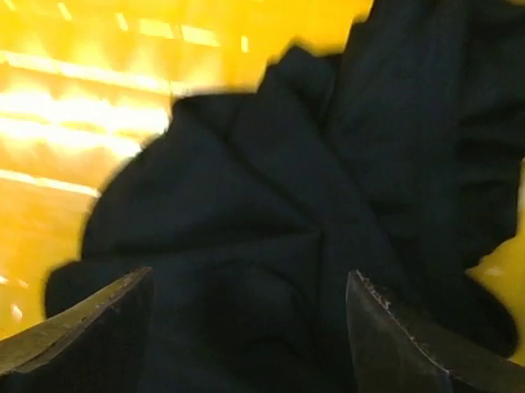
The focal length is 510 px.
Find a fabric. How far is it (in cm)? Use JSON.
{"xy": [369, 159], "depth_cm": 17.3}
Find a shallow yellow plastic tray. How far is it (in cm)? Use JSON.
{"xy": [17, 57], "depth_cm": 23.2}
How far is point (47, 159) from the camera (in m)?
0.234
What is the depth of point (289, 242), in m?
0.171
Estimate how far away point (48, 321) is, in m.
0.102
